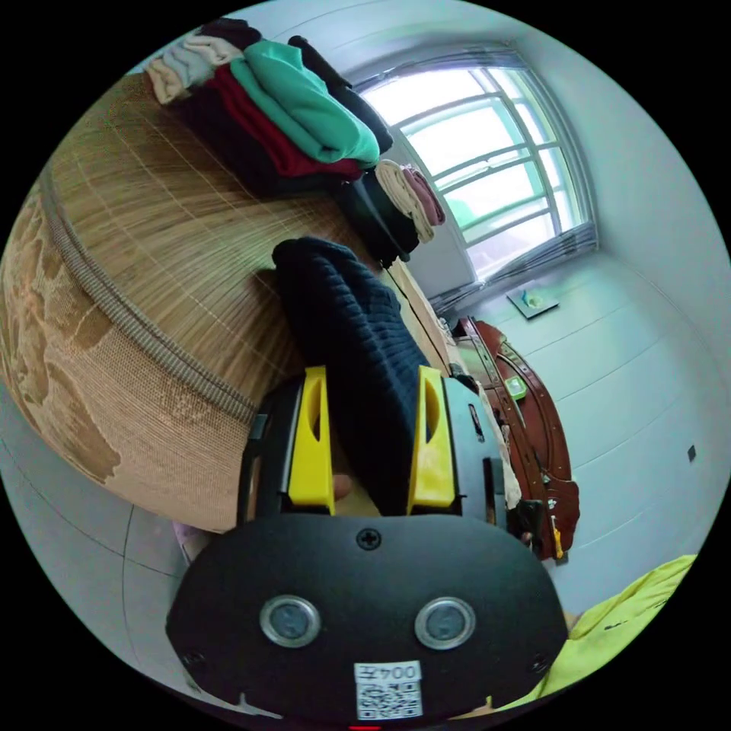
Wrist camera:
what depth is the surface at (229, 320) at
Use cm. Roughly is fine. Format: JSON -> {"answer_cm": 16}
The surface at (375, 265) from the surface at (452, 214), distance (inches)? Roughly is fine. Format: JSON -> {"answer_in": 101}
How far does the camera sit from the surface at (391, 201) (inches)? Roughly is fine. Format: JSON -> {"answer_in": 25}
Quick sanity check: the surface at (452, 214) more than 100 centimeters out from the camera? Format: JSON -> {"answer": true}
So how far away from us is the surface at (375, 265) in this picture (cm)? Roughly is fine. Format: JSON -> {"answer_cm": 73}
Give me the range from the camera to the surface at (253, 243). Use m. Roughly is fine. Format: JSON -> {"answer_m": 0.21}
